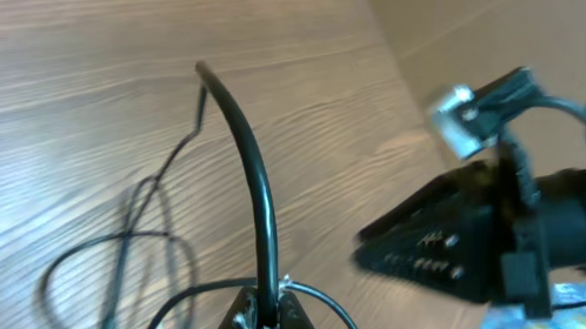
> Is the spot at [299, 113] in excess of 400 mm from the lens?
yep
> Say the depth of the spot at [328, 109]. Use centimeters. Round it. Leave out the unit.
69
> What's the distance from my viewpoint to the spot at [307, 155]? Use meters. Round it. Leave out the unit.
0.61
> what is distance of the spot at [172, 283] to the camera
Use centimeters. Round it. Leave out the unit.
41
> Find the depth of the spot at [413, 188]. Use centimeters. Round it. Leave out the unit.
80
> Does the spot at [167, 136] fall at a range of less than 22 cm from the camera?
nope
